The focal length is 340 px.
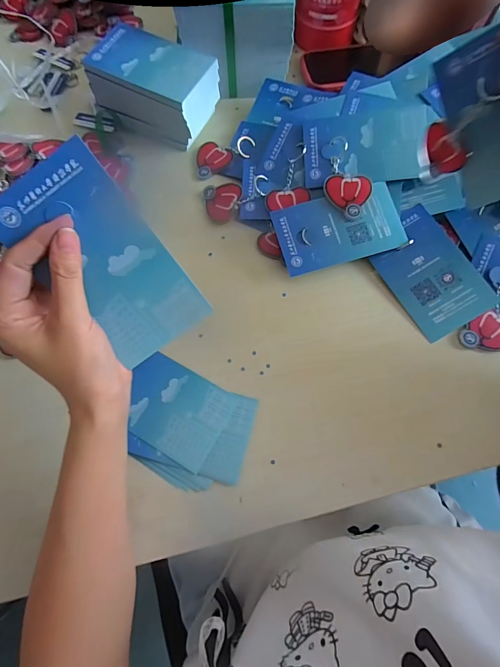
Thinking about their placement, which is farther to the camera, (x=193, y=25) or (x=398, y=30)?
(x=398, y=30)

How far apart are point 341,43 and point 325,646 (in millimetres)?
685

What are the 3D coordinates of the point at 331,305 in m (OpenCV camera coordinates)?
(0.087, -0.030, 0.358)

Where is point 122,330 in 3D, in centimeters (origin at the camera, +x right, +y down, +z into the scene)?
(-9.2, -0.2, 24.2)

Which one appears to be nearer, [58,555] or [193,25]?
[58,555]

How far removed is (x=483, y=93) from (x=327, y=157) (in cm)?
14.8

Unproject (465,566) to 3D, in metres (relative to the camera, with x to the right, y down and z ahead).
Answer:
(0.133, 0.143, 0.206)

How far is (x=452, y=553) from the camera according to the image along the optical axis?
8.65 inches

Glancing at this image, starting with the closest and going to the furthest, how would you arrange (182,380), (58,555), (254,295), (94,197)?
(94,197)
(58,555)
(182,380)
(254,295)

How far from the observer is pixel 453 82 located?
0.292m

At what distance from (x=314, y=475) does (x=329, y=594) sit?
0.086m

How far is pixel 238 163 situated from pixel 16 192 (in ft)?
0.936

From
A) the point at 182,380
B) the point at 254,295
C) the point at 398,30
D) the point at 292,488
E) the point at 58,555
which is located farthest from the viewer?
the point at 398,30

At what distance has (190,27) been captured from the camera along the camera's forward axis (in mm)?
393

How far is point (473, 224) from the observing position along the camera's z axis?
1.183 feet

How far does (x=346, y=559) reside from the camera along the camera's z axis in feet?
0.837

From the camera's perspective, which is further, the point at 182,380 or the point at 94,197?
the point at 182,380

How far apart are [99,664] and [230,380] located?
23.1cm

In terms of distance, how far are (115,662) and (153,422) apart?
176 millimetres

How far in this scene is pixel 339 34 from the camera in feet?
1.557

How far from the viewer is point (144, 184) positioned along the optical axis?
0.410m

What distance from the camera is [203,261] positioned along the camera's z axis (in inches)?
15.21

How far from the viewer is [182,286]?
238 millimetres
